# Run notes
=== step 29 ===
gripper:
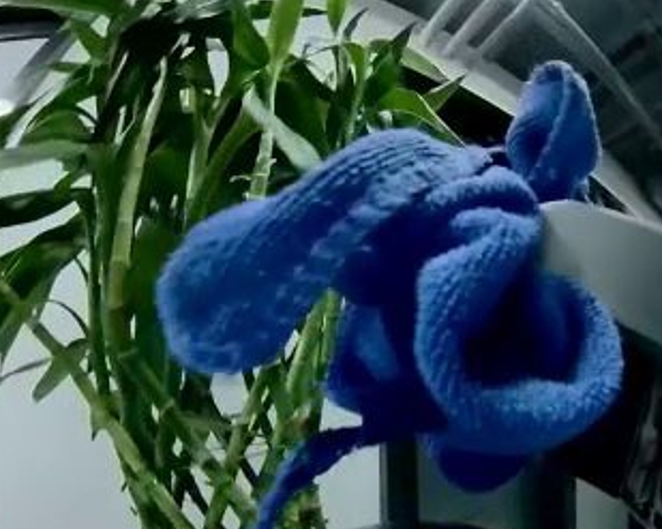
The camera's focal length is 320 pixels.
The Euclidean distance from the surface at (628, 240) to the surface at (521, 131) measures 5.0 centimetres.
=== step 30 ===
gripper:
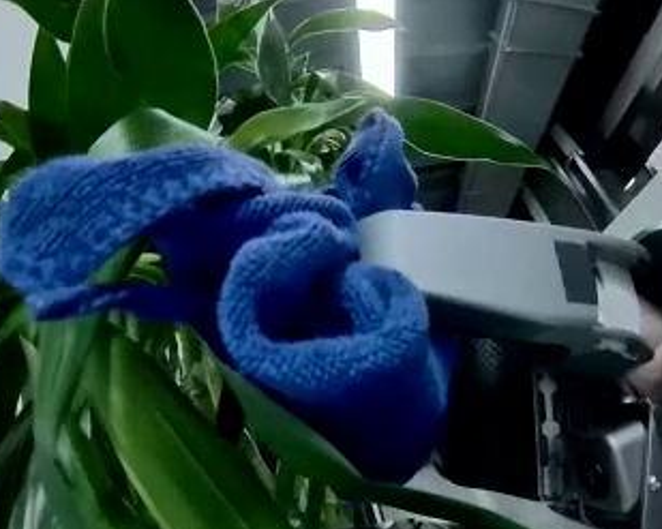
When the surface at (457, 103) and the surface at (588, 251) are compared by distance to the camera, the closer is the surface at (588, 251).
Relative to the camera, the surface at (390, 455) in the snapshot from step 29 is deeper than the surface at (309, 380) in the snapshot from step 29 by 34.6 centimetres.
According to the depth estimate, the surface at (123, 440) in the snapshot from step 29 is 23.1 centimetres from the camera.
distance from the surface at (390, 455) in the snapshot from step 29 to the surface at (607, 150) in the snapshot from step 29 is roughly 287.5 centimetres
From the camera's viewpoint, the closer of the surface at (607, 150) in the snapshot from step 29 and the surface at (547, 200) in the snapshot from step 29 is the surface at (547, 200) in the snapshot from step 29.
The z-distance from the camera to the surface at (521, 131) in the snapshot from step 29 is 9.9 centimetres.
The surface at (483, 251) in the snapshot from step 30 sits 10.0 centimetres from the camera.
